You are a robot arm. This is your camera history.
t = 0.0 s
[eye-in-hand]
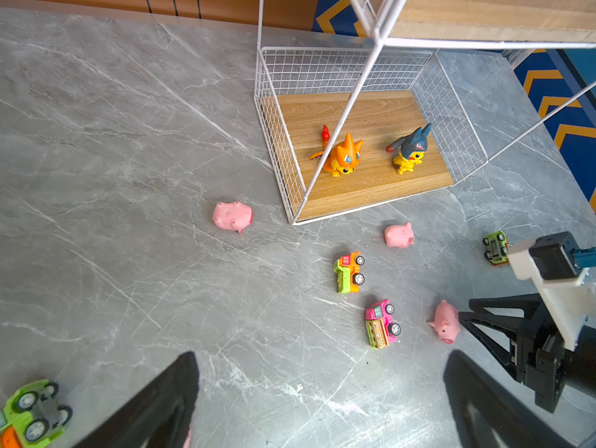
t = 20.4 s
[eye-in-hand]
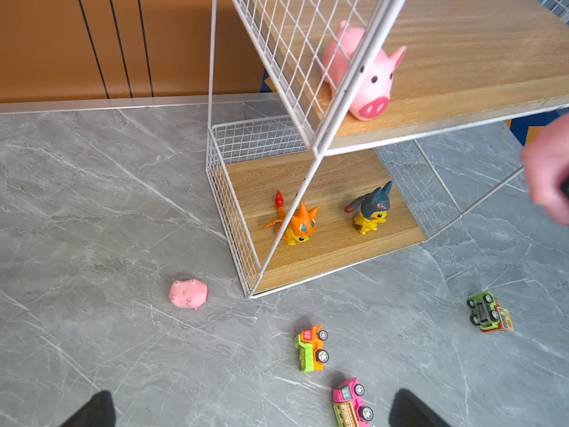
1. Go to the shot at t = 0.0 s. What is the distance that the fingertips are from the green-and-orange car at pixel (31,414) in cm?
about 26.2cm
